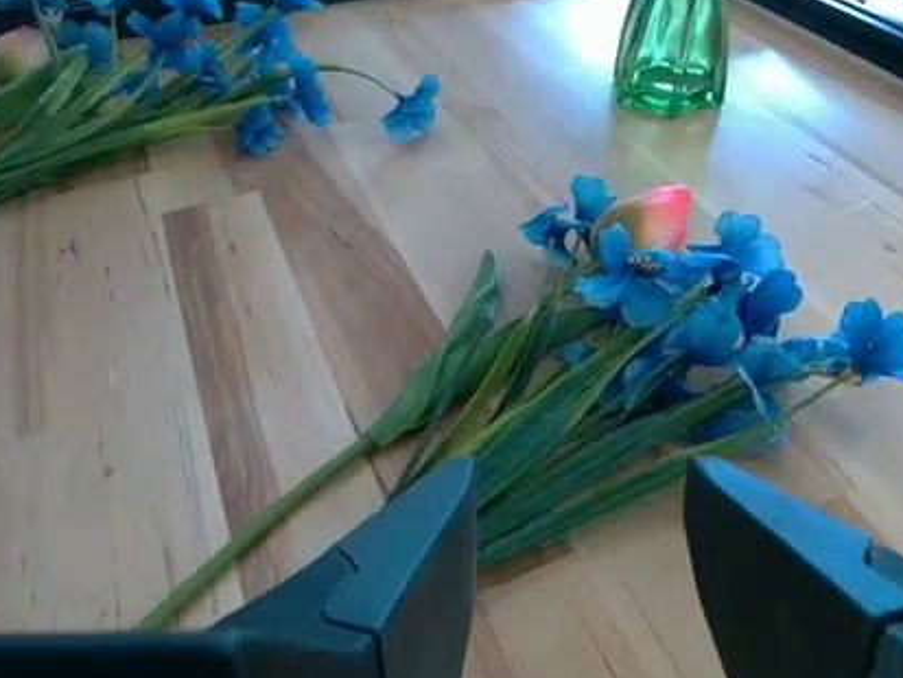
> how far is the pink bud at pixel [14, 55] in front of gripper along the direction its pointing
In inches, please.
12 in.
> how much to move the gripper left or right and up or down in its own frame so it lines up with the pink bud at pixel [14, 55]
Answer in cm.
28 cm left and 8 cm up.
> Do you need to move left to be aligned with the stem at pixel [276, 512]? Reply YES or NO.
YES.
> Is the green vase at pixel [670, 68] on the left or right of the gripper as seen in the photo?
Right.
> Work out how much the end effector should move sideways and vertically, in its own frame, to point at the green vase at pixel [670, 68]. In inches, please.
3 in right and 3 in up.
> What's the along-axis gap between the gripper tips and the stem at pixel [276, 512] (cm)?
8 cm.
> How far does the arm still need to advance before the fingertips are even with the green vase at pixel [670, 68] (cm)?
31 cm.
